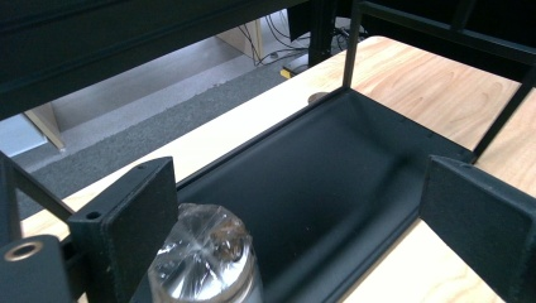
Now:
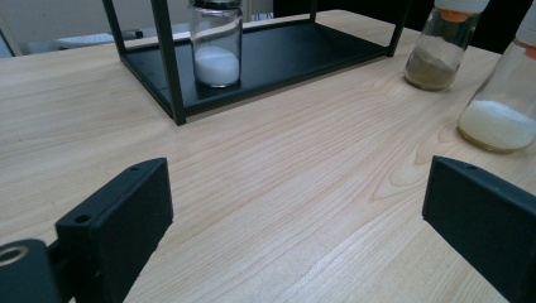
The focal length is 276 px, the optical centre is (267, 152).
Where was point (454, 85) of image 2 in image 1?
out of view
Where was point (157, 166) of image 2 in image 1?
on the gripper
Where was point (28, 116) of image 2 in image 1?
out of view
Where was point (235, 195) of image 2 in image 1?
out of view
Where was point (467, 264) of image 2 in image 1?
out of view
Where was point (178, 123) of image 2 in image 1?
out of view
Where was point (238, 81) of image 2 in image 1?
out of view
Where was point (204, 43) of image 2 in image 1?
out of view
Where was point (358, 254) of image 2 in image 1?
out of view
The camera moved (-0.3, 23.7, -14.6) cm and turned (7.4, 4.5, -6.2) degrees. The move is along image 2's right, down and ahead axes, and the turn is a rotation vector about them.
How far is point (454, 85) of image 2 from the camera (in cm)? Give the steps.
Same point in image 1: out of view, so can't triangulate
Depth by eye ≈ 39.5 cm
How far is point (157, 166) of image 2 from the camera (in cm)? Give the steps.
Same point in image 1: it moves with the camera, so can't triangulate
Depth by eye ≈ 8.4 cm
